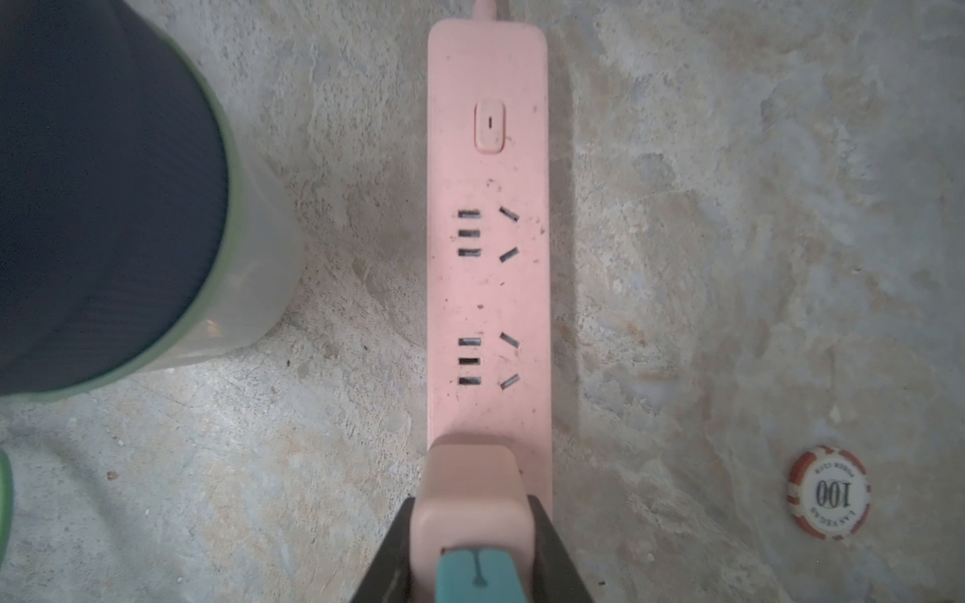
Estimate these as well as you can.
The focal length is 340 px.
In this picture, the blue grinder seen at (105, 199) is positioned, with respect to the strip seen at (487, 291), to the left.
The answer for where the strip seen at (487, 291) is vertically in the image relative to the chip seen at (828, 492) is up.
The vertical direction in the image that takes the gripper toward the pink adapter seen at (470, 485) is up.
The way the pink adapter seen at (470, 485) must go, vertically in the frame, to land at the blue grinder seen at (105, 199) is up.
